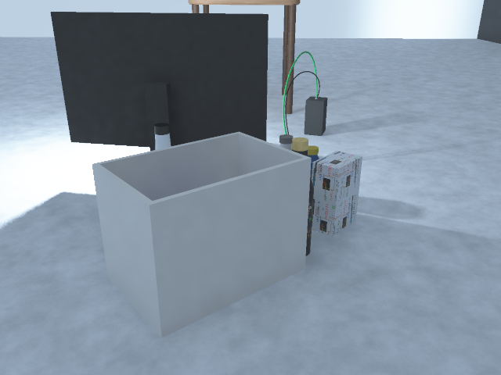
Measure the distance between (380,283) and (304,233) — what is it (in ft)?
0.53

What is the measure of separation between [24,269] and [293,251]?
50.0 centimetres

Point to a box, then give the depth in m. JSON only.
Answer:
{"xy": [335, 191], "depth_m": 0.933}

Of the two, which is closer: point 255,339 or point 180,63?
point 255,339

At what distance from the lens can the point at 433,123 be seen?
182.0 centimetres

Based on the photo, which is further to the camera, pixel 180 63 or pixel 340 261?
pixel 180 63

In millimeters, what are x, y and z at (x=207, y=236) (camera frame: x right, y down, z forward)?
(-63, 73, 683)

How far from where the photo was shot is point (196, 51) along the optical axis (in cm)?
104.6

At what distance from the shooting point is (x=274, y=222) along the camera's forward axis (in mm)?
766

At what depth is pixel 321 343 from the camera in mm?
679

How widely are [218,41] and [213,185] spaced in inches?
19.18

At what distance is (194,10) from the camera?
5.889 feet

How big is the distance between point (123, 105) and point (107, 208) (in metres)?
0.47

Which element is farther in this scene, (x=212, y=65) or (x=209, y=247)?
(x=212, y=65)

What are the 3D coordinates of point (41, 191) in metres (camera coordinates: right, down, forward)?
(-0.541, 0.009, 1.195)

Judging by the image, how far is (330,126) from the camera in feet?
5.82

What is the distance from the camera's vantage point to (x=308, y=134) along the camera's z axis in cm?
166.5

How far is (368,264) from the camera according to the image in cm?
87.5
